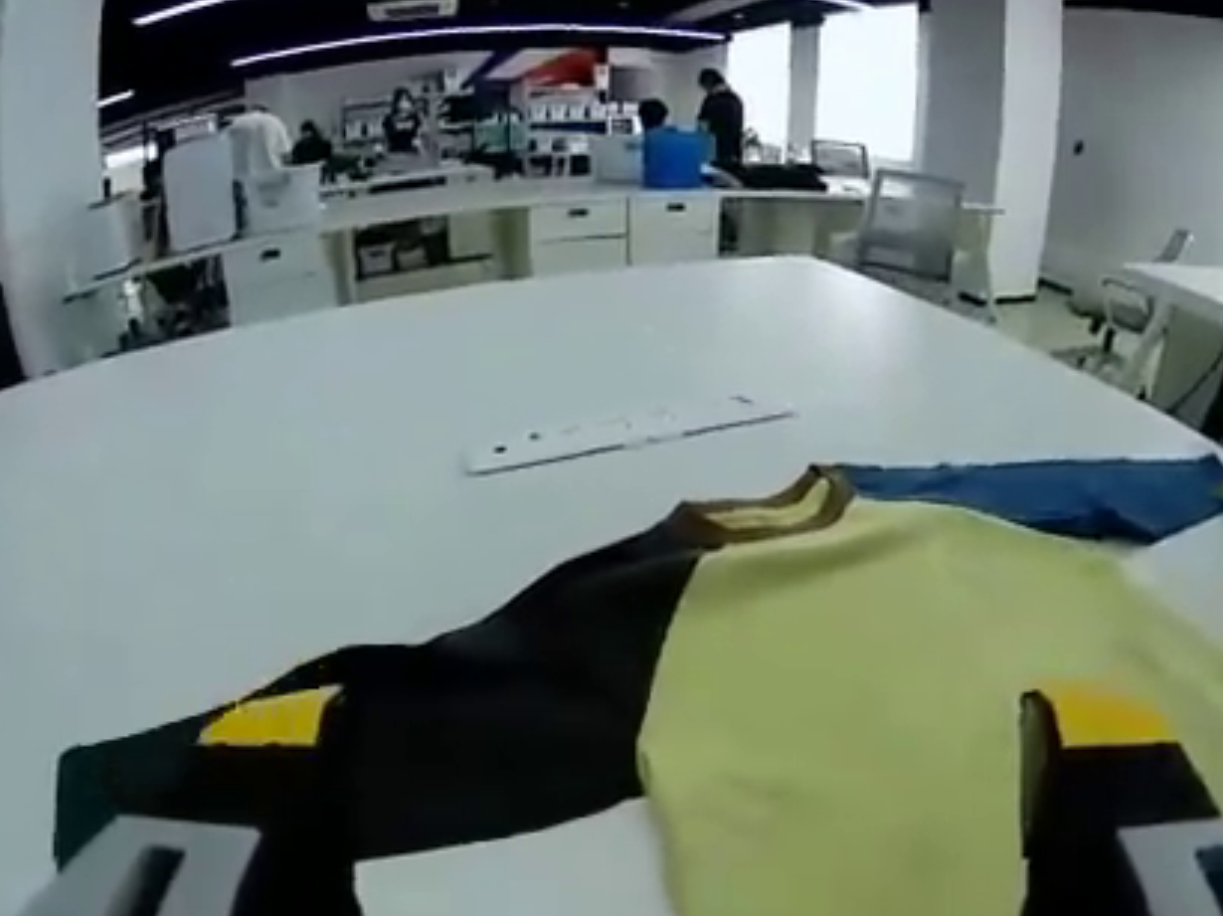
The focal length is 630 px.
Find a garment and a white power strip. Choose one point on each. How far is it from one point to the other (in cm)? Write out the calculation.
Garment: pixel (803, 666), depth ≈ 30.2 cm
White power strip: pixel (696, 419), depth ≈ 56.3 cm
Difference in the image plane ≈ 14.2 cm
Depth difference = 56.3 − 30.2 = 26.1 cm
Straight-line distance = √(difference in the image plane² + depth difference²) = √(14.2² + 26.1²) = 29.7 cm
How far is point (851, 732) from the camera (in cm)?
26.6
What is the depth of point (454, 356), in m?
0.71
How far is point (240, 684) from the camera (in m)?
0.27
